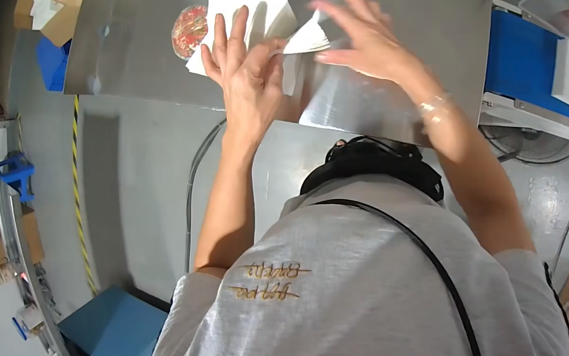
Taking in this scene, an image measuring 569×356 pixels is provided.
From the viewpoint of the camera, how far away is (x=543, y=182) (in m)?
1.045

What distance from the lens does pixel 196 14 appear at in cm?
37.4

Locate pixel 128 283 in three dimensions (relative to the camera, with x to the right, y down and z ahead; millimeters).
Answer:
(-1165, 761, 1806)

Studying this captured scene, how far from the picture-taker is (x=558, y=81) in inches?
12.71

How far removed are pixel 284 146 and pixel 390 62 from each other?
3.570 feet

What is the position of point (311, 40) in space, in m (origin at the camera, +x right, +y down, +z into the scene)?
(0.028, -0.167, 0.328)

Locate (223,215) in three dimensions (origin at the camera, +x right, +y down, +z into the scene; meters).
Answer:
(-0.078, 0.047, 0.365)

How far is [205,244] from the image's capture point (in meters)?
0.380

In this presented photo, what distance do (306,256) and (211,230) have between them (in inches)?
7.38

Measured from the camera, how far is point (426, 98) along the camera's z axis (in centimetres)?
30.8

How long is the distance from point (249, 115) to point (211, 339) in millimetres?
230

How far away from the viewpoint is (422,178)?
42.1cm

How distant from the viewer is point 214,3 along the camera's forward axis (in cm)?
34.0

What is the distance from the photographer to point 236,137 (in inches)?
13.26

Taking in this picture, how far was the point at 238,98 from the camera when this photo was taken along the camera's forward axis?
1.022ft
